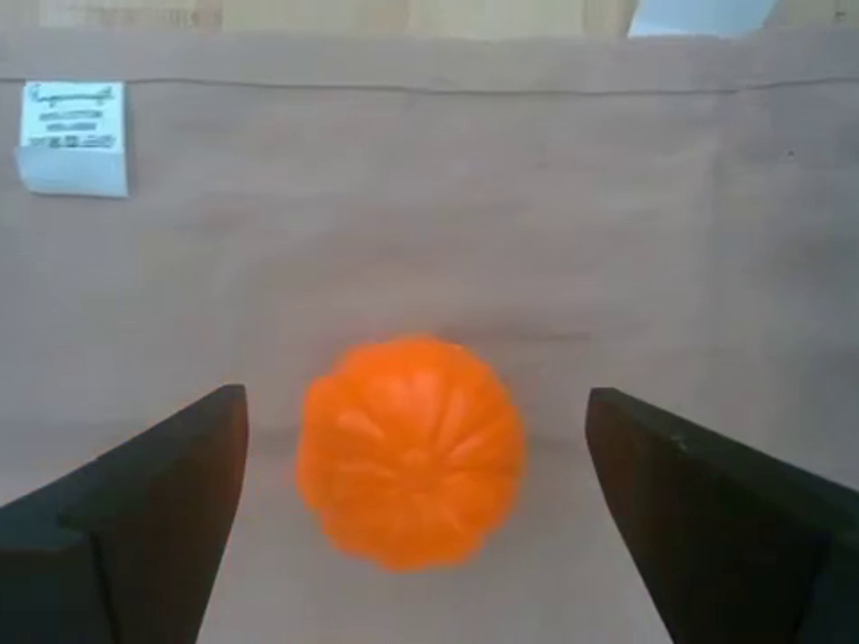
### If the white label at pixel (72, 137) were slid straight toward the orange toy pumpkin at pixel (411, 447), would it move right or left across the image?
right

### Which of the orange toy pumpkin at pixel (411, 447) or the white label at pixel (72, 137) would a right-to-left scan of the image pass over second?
the white label

